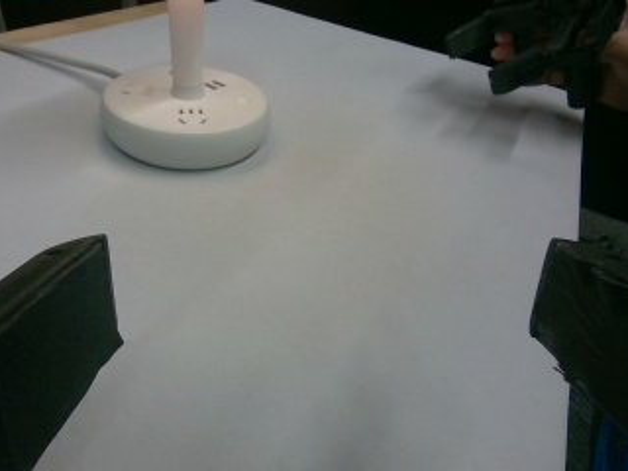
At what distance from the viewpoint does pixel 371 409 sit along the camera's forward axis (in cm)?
17.1

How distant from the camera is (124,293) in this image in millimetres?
190

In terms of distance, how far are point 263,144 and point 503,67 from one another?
0.658 feet

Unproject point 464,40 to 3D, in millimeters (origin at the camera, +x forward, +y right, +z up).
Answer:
(427, 146, 192)

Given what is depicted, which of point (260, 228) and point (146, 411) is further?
point (260, 228)

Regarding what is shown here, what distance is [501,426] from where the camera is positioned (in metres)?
0.176

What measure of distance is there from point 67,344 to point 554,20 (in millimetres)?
435

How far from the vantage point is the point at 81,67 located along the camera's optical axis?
359 mm

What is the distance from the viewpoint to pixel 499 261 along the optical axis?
25.9cm

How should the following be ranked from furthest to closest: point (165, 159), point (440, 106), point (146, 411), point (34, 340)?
point (440, 106), point (165, 159), point (146, 411), point (34, 340)

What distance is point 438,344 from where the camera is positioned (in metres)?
0.203

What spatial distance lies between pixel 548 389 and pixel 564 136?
0.319 m

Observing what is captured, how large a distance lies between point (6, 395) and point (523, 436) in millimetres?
182

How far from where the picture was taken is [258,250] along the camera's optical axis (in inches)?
9.01

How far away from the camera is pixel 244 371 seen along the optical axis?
17.2 cm

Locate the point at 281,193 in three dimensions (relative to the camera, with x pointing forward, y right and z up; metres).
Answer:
(0.273, -0.021, 0.027)

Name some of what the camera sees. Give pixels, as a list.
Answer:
- white cable (55, 59)

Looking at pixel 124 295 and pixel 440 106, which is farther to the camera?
pixel 440 106
